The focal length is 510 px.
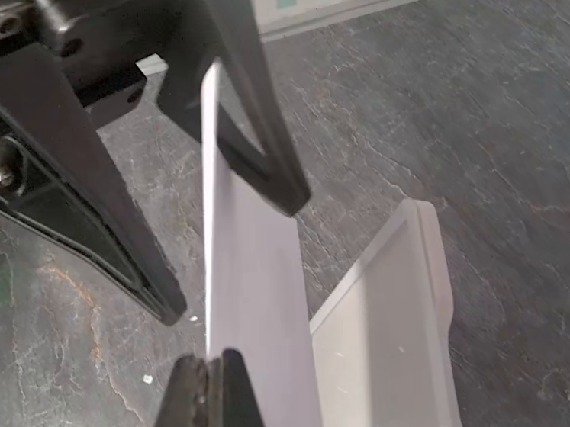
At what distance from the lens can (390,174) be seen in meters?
0.54

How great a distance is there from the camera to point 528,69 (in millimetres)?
596

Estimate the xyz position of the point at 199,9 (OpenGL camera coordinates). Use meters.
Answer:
(-0.029, 0.065, -0.165)

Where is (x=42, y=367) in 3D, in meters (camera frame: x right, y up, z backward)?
(-0.222, -0.128, -0.469)

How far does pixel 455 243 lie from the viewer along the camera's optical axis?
20.04 inches

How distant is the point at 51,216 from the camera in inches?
6.24

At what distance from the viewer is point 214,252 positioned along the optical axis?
126 mm

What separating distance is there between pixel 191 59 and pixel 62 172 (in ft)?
0.23

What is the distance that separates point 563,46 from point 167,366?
1.741 feet

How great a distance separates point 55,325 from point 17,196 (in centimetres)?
37.1

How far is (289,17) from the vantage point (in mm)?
725

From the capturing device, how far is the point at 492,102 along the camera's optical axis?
57.8cm

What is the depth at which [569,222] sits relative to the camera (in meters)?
0.51

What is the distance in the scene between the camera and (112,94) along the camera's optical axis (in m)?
0.18

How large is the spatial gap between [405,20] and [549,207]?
0.26 metres

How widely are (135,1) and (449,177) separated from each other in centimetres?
44.4

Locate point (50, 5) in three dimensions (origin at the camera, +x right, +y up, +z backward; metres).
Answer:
(-0.067, 0.055, -0.131)

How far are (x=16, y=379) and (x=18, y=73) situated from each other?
1.373ft
